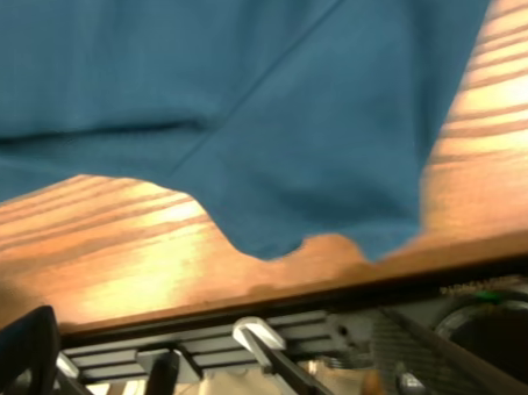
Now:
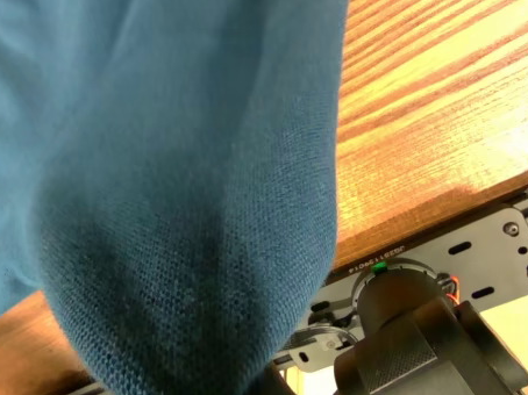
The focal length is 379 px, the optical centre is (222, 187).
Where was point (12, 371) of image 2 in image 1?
out of view
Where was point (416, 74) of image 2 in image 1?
out of view
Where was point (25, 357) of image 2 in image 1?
[12, 306]
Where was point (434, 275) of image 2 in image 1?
out of view
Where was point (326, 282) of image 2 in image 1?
[411, 299]
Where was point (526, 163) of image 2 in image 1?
out of view
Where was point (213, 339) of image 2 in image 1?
on the gripper
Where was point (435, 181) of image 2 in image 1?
out of view
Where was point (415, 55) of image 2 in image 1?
out of view
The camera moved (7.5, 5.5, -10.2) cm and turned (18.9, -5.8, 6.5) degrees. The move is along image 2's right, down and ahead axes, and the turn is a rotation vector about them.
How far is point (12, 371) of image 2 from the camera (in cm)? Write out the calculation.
Match in image 1: out of view, so can't triangulate
Estimated depth: about 42.5 cm
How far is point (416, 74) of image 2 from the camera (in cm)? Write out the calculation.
Match in image 1: out of view, so can't triangulate
Estimated depth: about 26.9 cm
